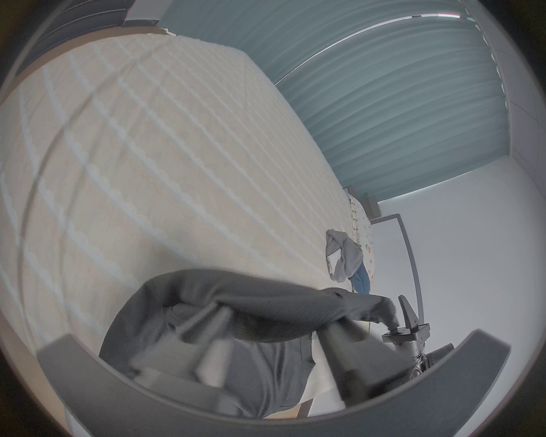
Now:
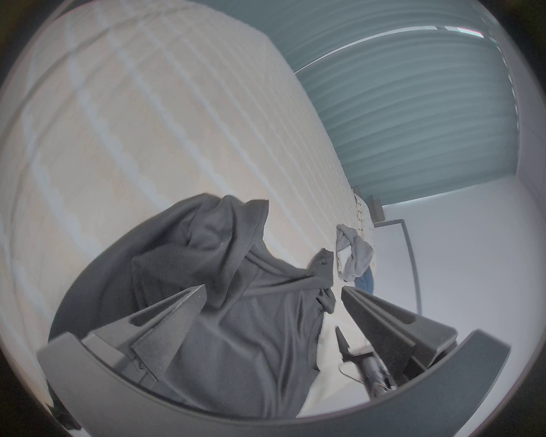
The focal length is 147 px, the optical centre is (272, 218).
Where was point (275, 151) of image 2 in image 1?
[257, 179]
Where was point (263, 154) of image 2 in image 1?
[246, 186]
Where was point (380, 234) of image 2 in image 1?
[377, 230]
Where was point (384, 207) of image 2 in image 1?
[379, 203]
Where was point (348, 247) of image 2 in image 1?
[338, 251]
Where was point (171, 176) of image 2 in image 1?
[176, 224]
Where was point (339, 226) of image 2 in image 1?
[328, 232]
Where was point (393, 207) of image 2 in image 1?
[388, 202]
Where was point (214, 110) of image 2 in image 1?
[200, 159]
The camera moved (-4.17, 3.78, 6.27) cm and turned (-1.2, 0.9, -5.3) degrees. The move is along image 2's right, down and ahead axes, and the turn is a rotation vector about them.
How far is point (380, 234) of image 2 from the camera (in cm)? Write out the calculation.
In image 1: (377, 230)
Lens distortion: too large to triangulate
Estimated depth ~ 131.7 cm
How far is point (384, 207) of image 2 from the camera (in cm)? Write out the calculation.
In image 1: (379, 203)
Lens distortion: too large to triangulate
Estimated depth ~ 153.6 cm
